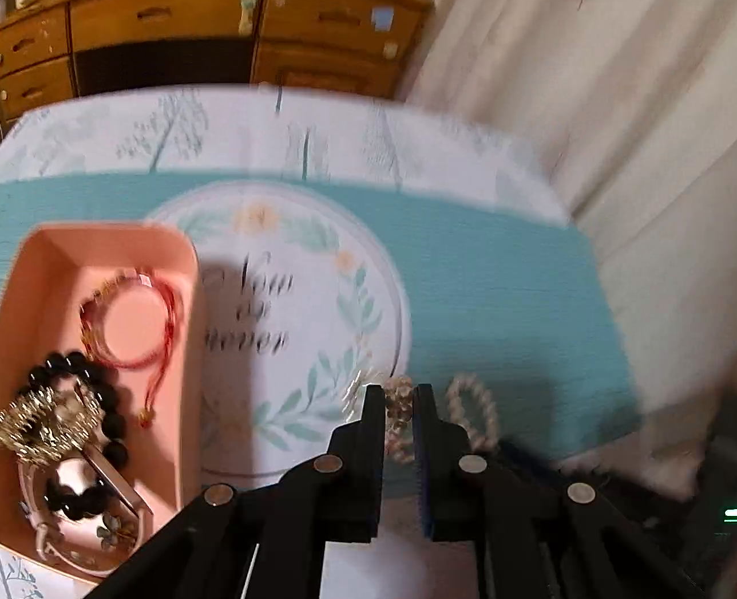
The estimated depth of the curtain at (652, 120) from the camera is 24.5 centimetres.
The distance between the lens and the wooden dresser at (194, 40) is 54.7 centimetres.
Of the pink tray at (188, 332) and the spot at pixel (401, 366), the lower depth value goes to the pink tray at (188, 332).
